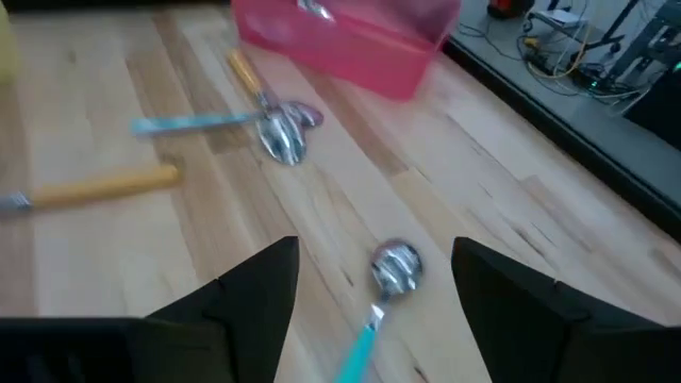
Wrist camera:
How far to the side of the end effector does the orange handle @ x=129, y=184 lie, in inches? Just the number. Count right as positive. -7.0
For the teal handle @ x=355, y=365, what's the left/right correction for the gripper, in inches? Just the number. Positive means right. -0.2
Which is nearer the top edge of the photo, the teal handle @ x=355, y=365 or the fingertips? the fingertips
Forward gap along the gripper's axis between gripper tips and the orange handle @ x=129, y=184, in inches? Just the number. 6.0
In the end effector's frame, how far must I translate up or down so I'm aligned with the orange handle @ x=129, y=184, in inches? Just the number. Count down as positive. 1.2
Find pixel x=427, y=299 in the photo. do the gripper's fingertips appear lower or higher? higher
